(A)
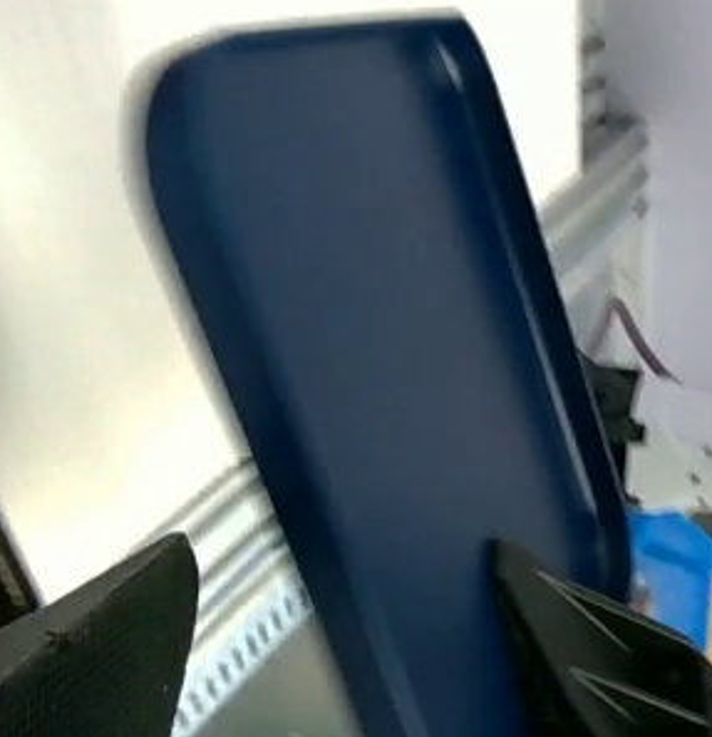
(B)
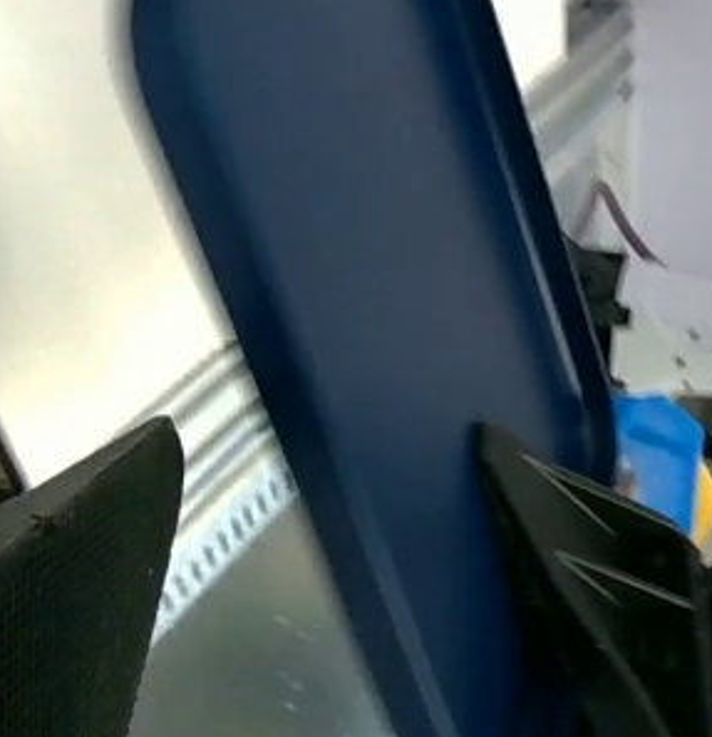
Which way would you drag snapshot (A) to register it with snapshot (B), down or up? up
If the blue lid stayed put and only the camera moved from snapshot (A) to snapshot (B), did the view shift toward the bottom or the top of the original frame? the bottom
